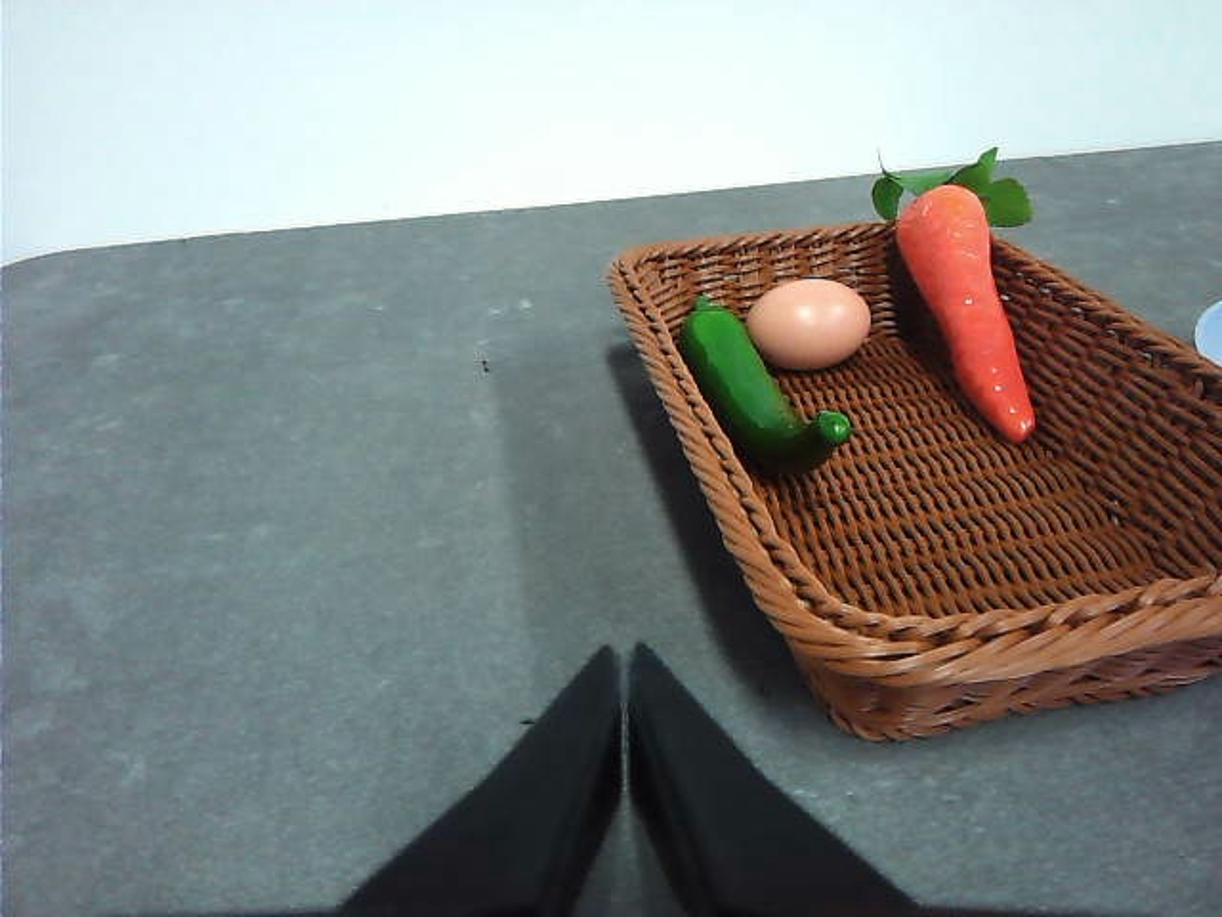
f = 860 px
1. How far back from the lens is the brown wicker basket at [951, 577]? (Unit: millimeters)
302 mm
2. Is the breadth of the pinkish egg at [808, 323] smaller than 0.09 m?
Yes
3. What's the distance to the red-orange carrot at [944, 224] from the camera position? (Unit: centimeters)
40.7 cm
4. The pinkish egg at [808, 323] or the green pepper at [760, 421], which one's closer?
The green pepper
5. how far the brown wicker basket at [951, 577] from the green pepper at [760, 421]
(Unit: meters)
0.092 m
